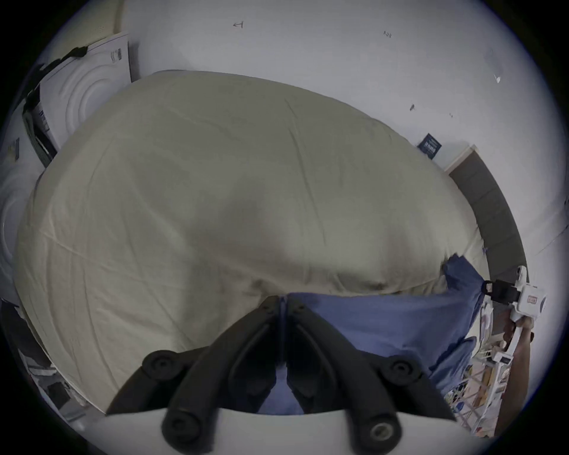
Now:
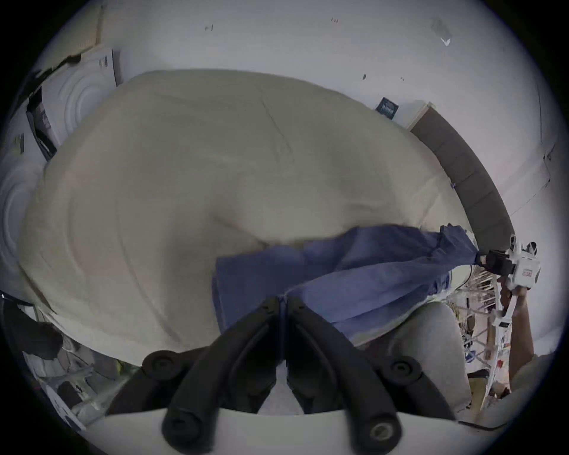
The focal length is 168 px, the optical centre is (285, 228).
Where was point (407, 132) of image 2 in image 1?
[448, 178]
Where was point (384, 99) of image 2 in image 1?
[428, 135]
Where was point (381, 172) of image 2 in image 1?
[427, 262]
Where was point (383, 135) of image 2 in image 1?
[430, 192]
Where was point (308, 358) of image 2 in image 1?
on the gripper
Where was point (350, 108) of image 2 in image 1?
[396, 149]
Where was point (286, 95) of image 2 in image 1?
[325, 128]
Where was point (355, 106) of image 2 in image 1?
[400, 144]
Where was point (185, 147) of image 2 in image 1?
[164, 234]
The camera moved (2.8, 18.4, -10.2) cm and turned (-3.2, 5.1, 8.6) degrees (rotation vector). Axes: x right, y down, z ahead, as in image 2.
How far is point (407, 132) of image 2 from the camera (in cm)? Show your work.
Same point in image 1: (448, 178)
Lens distortion: too large to triangulate
Estimated depth ≈ 86.7 cm
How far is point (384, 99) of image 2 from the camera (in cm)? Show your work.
Same point in image 1: (428, 135)
Lens distortion: too large to triangulate
Estimated depth ≈ 83.9 cm
